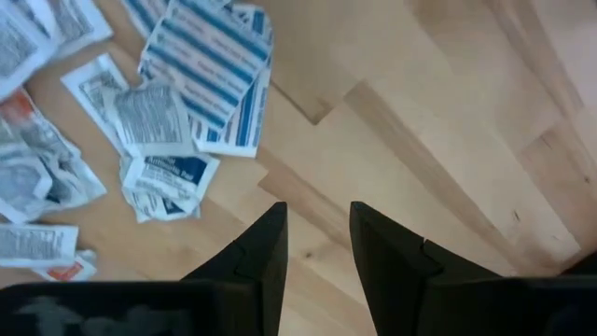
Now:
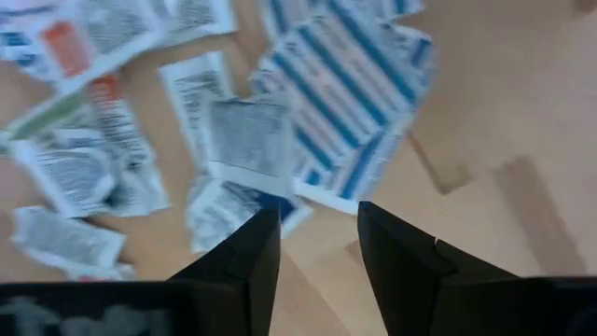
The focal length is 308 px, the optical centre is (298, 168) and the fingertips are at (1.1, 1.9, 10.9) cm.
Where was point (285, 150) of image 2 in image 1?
[183, 119]
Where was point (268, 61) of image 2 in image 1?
[147, 53]
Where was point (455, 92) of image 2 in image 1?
[295, 45]
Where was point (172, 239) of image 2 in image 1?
[119, 218]
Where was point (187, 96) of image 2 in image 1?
[93, 96]
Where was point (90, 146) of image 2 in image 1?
[20, 157]
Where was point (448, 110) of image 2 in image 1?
[294, 59]
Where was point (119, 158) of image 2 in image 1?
[50, 160]
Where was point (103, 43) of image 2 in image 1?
[1, 68]
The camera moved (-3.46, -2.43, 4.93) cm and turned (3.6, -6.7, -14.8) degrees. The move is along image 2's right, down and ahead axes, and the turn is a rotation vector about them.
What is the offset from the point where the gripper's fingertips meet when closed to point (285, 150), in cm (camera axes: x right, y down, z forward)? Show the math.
In image 1: (183, 119)
Lens distortion: small
Corrected for the turn = (183, 119) rotated by (-3.6, 6.7, 14.8) degrees = (236, 118)
Shift in x = 236 − 285 = -49 px
Pixels from centre = 236 − 298 = -62 px
Depth = (focal length × move right − pixels from centre × move ahead) / shift = (308 × (-3.46) − (-62) × 4.93) / (-49) = (-1065.68 − (-305.66)) / (-49) = -760.02 / (-49) = 15.5 cm
Right of the camera = (x − centre x) × depth / focal length = (285 − 298) × 15.5 / 308 = -0.7 cm
Down from the camera = (y − centre y) × depth / focal length = (150 − 168) × 15.5 / 308 = -0.9 cm
Offset = (right, down, depth) − fingertips = (-0.7, -0.9, 15.5) − (1.1, 1.9, 10.9) = (-1.8, -2.8, 4.6) cm
Would closing now pinch that exact spot? no
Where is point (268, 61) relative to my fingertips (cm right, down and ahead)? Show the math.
In image 1: (147, 53)
Lens distortion: small
Corrected for the turn = (147, 53) rotated by (-3.6, 6.7, 14.8) degrees = (221, 51)
Shift in x = 221 − 268 = -47 px
Pixels from centre = 221 − 298 = -77 px
Depth = (focal length × move right − pixels from centre × move ahead) / shift = (308 × (-3.46) − (-77) × 4.93) / (-47) = (-1065.68 − (-379.61)) / (-47) = -686.07 / (-47) = 14.6 cm
Right of the camera = (x − centre x) × depth / focal length = (268 − 298) × 14.6 / 308 = -1.4 cm
Down from the camera = (y − centre y) × depth / focal length = (61 − 168) × 14.6 / 308 = -5.1 cm
Offset = (right, down, depth) − fingertips = (-1.4, -5.1, 14.6) − (1.1, 1.9, 10.9) = (-2.5, -7.0, 3.7) cm
Would closing now pinch that exact spot? no
